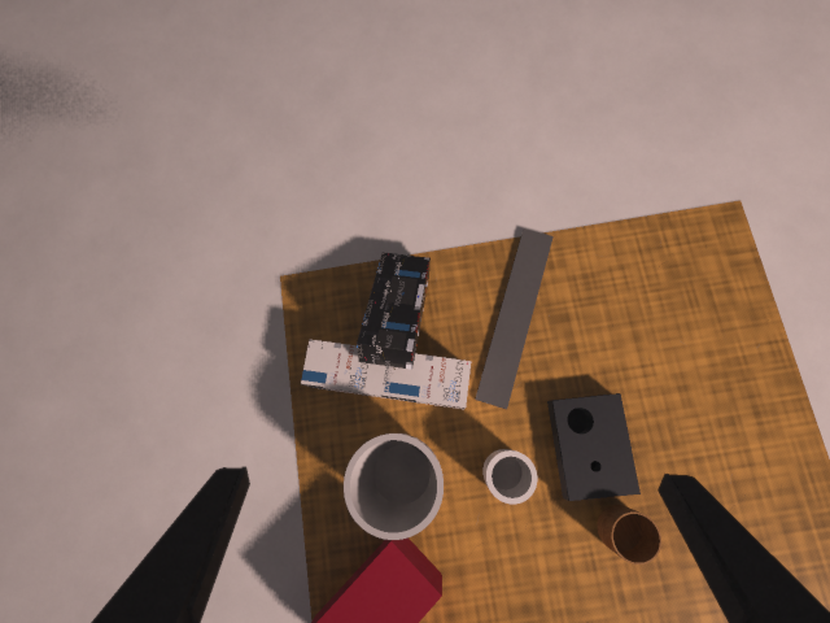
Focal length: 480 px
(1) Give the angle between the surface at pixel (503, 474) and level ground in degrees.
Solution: Around 0 deg.
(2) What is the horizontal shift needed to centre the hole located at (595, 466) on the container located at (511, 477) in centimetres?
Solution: Around 7 cm.
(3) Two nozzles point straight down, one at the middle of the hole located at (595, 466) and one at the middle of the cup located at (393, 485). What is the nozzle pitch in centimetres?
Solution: Around 15 cm.
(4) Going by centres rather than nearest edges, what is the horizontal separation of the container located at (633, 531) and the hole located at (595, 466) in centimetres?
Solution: Around 5 cm.
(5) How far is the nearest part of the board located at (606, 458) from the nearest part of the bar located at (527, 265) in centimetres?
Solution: Around 3 cm.
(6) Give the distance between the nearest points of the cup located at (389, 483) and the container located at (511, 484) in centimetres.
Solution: Around 3 cm.
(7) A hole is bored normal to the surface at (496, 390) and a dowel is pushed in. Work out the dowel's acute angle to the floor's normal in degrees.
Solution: Around 0 deg.
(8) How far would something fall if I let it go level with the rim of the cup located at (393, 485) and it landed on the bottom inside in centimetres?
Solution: Around 7 cm.
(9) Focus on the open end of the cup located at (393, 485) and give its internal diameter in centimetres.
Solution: Around 6 cm.
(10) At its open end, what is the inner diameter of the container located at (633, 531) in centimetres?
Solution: Around 3 cm.
